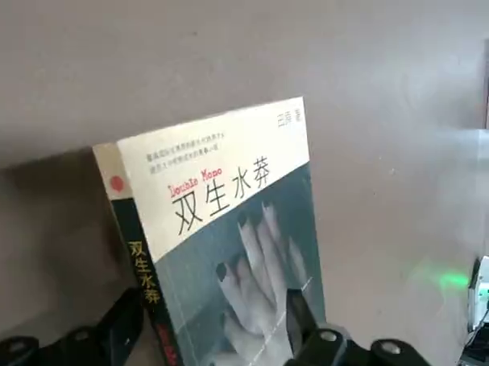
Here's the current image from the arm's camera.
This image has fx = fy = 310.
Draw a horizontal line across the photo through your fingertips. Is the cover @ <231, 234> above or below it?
Above.

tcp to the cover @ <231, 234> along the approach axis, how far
Roughly 18 millimetres.

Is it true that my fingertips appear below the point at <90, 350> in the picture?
No.

